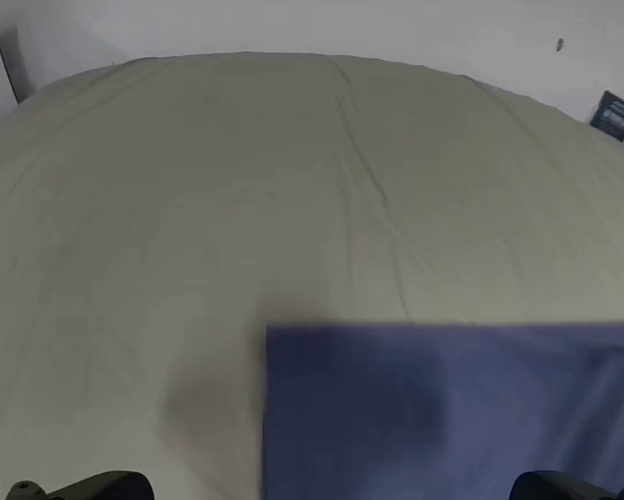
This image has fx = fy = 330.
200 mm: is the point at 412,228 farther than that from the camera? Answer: yes
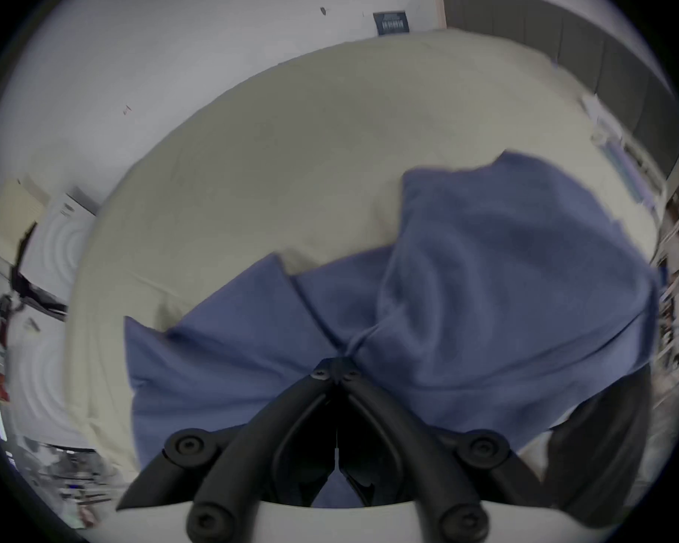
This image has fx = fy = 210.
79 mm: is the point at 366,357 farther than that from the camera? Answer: yes
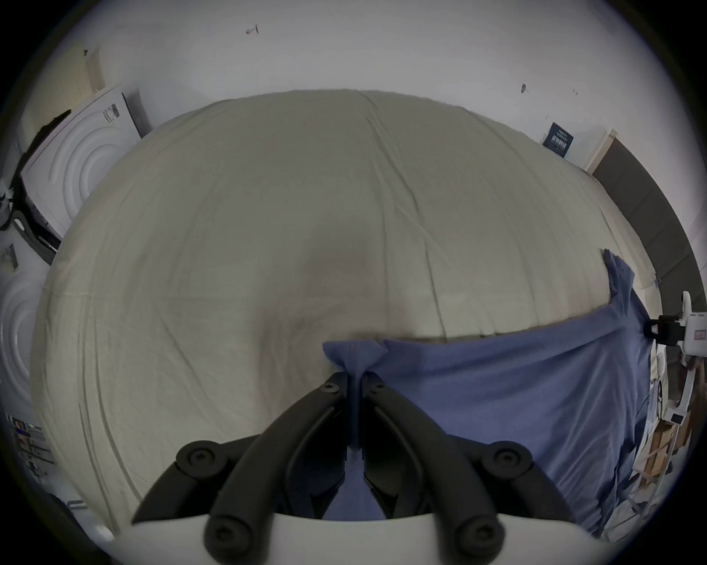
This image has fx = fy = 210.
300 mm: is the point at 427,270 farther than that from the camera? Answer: no
